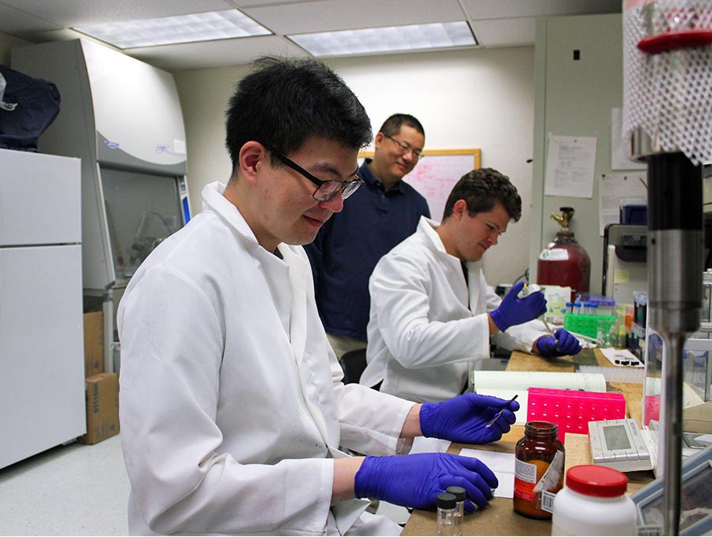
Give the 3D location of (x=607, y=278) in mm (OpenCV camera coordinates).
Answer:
(1258, 50, 3014)

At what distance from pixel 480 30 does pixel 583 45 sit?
0.78 m

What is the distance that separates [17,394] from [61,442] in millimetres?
396

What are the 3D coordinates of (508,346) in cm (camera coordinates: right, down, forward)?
(62, 32, 244)

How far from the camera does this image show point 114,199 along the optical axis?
12.4 feet

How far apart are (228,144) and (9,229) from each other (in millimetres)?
2114

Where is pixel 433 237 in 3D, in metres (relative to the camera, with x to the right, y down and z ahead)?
(0.29, -0.11, 2.21)

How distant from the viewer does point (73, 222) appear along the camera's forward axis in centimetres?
318

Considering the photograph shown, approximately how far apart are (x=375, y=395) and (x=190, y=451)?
0.58m

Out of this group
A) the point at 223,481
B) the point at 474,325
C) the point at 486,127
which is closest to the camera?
the point at 223,481

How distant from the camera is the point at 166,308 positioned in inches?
36.9

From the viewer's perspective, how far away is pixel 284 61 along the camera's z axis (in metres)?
1.18

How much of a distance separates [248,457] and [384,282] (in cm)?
110

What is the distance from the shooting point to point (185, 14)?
3.38 meters

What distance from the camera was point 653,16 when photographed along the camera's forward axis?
1.77ft

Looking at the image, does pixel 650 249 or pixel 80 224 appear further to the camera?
pixel 80 224

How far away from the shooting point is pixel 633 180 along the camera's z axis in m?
3.05

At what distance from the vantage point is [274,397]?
104 centimetres

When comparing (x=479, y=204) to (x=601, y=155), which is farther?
(x=601, y=155)

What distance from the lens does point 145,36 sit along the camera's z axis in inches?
151

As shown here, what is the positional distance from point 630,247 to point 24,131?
297cm

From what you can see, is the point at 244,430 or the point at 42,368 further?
the point at 42,368

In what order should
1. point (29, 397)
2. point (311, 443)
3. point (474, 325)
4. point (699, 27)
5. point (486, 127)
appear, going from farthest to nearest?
point (486, 127)
point (29, 397)
point (474, 325)
point (311, 443)
point (699, 27)
